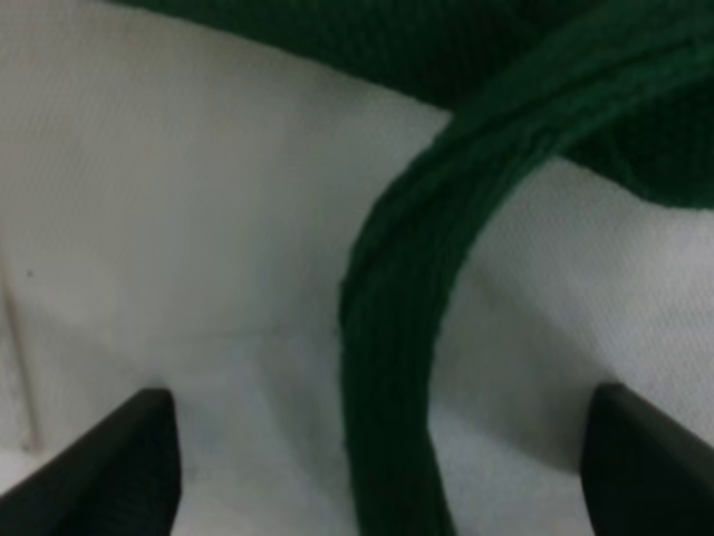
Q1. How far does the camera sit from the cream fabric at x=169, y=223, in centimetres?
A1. Close to 11 centimetres.

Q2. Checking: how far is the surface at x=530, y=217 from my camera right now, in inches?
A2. Its depth is about 4 inches.

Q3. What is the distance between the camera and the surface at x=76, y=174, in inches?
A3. Around 4 inches.

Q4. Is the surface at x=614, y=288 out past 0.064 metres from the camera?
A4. yes

